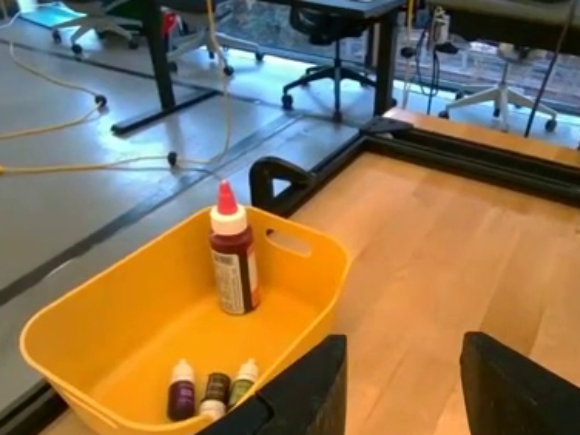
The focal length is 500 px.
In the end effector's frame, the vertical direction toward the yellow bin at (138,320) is down.
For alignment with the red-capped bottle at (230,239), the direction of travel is left.
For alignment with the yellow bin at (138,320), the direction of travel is left.
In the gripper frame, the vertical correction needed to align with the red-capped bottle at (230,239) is 5.7 cm down.
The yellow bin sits 38.7 cm from the camera.
